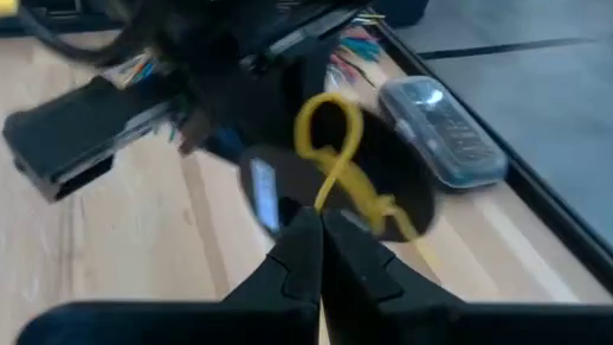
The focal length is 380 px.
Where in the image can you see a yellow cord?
(361, 205)

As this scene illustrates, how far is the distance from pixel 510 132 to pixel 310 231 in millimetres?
2001

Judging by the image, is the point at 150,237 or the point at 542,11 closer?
the point at 150,237

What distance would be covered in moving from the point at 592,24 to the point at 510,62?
1.039m

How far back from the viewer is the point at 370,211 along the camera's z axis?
0.135 metres

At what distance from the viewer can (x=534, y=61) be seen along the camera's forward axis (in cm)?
232.2

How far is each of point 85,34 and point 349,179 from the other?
47.4cm

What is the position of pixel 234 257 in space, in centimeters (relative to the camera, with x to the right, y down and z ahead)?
(-5.8, 6.8, 30.6)

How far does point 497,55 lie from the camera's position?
2.301 meters

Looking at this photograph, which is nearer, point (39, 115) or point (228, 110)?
point (39, 115)

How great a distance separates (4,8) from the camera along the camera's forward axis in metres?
0.084

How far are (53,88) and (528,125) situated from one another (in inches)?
79.24

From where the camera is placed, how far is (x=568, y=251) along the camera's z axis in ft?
1.212

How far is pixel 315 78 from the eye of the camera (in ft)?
0.538

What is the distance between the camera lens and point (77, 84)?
40.5 cm

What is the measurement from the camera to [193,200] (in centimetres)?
33.5

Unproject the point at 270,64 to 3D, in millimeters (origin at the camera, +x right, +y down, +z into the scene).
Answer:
(-15, -43, 151)

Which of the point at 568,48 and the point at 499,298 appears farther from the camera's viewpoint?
the point at 568,48
